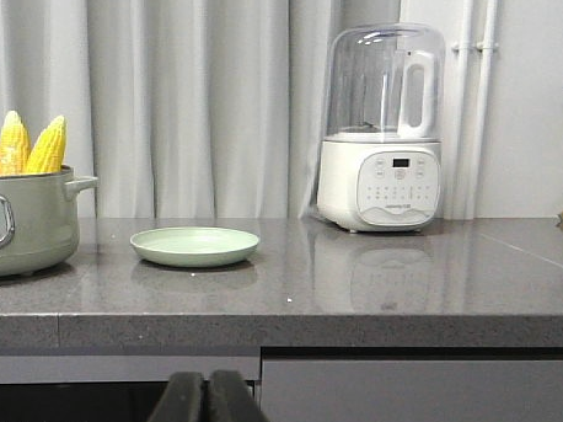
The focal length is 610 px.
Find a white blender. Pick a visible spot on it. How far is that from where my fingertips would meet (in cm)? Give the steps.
Where the fingertips would meet: at (211, 415), depth: about 12.0 cm
White blender: at (377, 185), depth: about 107.7 cm
Ahead = object depth - fingertip depth = 107.7 - 12.0 = 95.7 cm
Right of the fingertips: about 29.5 cm
Down from the fingertips: about -16.8 cm
Straight-line distance = sqrt(ahead^2 + right^2 + down^2) = sqrt(95.7^2 + 29.5^2 + (-16.8)^2) = 101.5 cm
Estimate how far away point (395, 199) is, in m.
1.084
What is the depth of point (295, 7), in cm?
121.6
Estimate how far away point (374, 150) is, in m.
1.068
